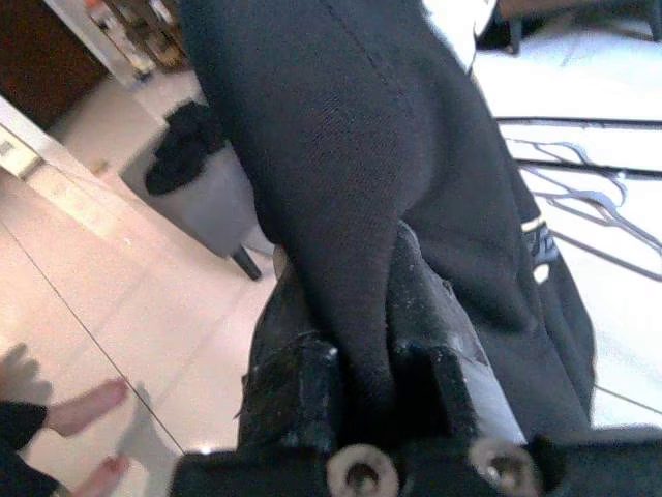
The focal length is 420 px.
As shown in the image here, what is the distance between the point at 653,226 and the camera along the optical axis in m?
0.760

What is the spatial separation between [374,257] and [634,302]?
2.748 ft

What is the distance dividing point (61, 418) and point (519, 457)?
1.038 m

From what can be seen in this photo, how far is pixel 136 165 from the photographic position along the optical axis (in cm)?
103.9

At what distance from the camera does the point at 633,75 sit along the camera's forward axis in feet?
3.242

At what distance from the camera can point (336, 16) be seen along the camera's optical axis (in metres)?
0.075

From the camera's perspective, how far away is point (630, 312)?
706 mm

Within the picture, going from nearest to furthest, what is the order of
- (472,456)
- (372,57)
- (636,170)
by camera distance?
(472,456) → (372,57) → (636,170)

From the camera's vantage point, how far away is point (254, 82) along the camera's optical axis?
0.216 ft

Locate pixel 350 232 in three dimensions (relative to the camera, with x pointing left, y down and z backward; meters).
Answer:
(-0.003, -0.002, -0.061)

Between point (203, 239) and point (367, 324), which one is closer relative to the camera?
point (367, 324)

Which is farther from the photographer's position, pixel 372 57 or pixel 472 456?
pixel 372 57

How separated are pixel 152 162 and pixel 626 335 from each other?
3.280 feet

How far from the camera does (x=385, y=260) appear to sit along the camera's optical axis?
6.2cm

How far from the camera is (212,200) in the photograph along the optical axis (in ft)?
2.820

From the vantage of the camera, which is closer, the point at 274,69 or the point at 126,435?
the point at 274,69

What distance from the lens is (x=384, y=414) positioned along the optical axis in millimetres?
57

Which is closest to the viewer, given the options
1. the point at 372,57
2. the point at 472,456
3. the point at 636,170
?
the point at 472,456

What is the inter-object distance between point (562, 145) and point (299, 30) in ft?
3.548

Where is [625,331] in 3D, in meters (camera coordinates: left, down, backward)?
(-0.500, 0.149, -0.694)

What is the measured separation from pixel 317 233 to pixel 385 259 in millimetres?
11

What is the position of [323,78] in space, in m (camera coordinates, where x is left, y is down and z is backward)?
(0.001, -0.027, -0.068)
